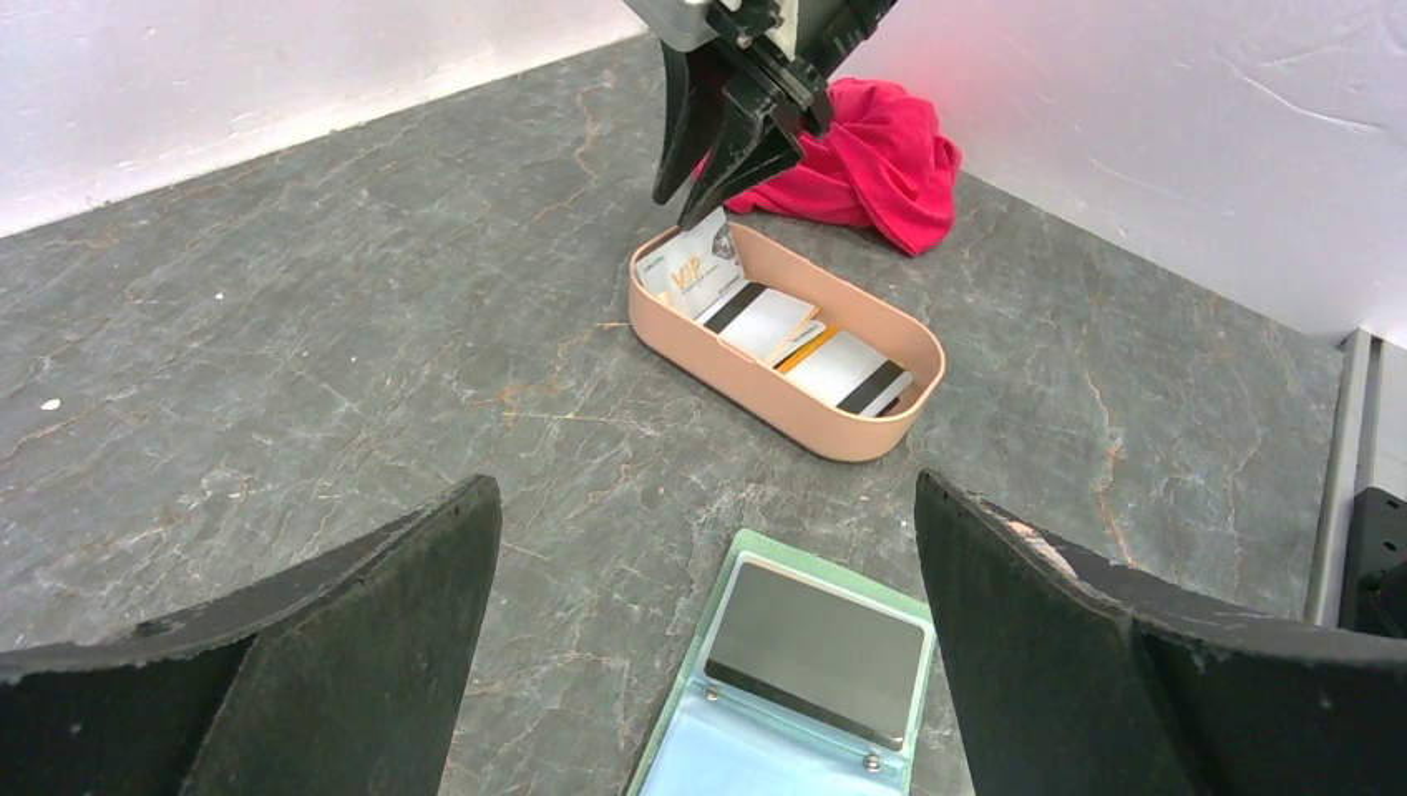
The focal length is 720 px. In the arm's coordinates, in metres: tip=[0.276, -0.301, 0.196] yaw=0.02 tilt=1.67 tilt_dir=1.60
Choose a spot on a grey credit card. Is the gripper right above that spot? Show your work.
Grey credit card: pixel (813, 650)
Going straight down, the gripper lands at: (656, 774)
Gap right in the image ≈ 0.064 m
Gap up in the image ≈ 0.048 m
Image right, in the arm's axes = (cos(yaw), sin(yaw)) = (cos(0.02), sin(0.02)) = (1.000, 0.020)
Image up, in the arm's axes = (-sin(yaw), cos(yaw)) = (-0.020, 1.000)
Move = gap right × image right + gap up × image up = 0.064 × (1.000, 0.020) + 0.048 × (-0.020, 1.000) = (0.063, 0.049) m
Goal = tip + move = (0.276, -0.301) + (0.063, 0.049) = (0.339, -0.252) m
Length of the move = √(0.063² + 0.049²) = 0.080 m
Lined up (within 0.02 m)? 0.080 ≥ 0.02, so no
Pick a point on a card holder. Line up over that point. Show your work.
Card holder: pixel (847, 438)
Going straight down, the gripper lands at: (656, 774)
Gap right in the image ≈ 0.091 m
Gap up in the image ≈ 0.159 m
Image right, in the arm's axes = (cos(yaw), sin(yaw)) = (cos(0.02), sin(0.02)) = (1.000, 0.020)
Image up, in the arm's axes = (-sin(yaw), cos(yaw)) = (-0.020, 1.000)
Move = gap right × image right + gap up × image up = 0.091 × (1.000, 0.020) + 0.159 × (-0.020, 1.000) = (0.088, 0.161) m
Goal = tip + move = (0.276, -0.301) + (0.088, 0.161) = (0.364, -0.140) m
Length of the move = √(0.088² + 0.161²) = 0.183 m
Lined up before moving (within 0.02 m)? 0.183 ≥ 0.02, so no
